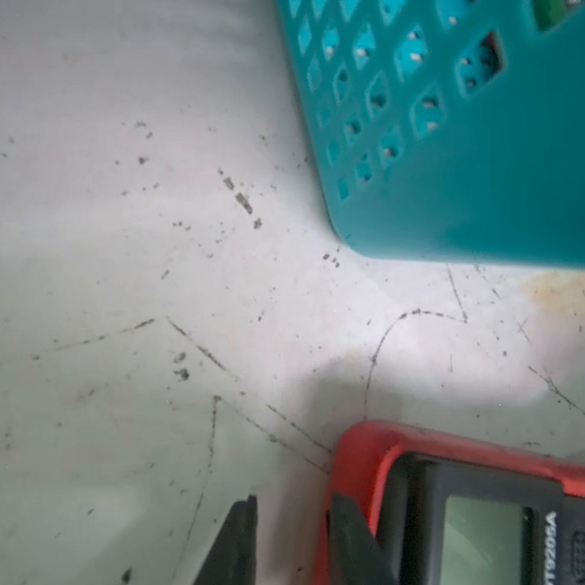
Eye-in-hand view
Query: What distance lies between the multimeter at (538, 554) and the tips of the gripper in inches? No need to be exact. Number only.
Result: 3
